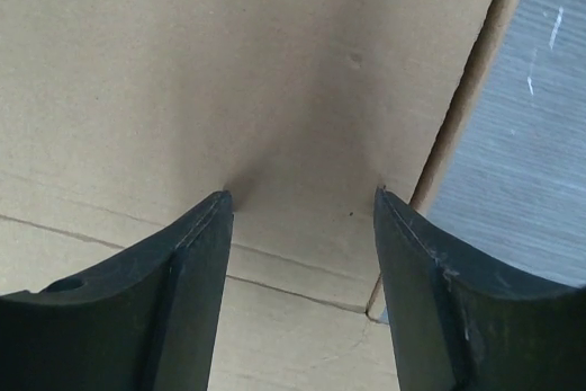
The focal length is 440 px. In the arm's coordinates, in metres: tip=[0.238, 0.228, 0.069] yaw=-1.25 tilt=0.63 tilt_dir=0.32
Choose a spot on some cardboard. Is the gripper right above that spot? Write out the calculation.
Cardboard: at (174, 35)
Spot straight below the gripper: (299, 183)
Offset right in the picture ≈ -0.040 m
Offset up in the picture ≈ 0.053 m
Picture right, in the arm's axes = (cos(yaw), sin(yaw)) = (cos(-1.25), sin(-1.25)) = (0.315, -0.949)
Picture up, in the arm's axes = (-sin(yaw), cos(yaw)) = (0.949, 0.315)
Move = offset right × picture right + offset up × picture up = -0.040 × (0.315, -0.949) + 0.053 × (0.949, 0.315) = (0.038, 0.055) m
Target = tip + move = (0.238, 0.228) + (0.038, 0.055) = (0.276, 0.283) m
Length of the move = √(0.038² + 0.055²) = 0.067 m
Lined up (within 0.02 m)? 0.067 ≥ 0.02, so no
